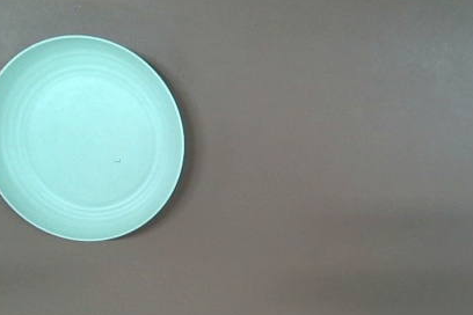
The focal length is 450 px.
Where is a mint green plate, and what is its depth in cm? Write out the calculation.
Location: (82, 137)
Opposite edges: (82, 36), (82, 240)
Apparent size = 240 - 36 = 204 px
True size: about 22.7 cm
Depth = focal length * true size / apparent size = 450 * 22.7 / 204 = 50.1 cm
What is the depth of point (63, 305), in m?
0.561
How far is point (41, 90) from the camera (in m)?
0.500
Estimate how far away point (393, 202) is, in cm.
52.7
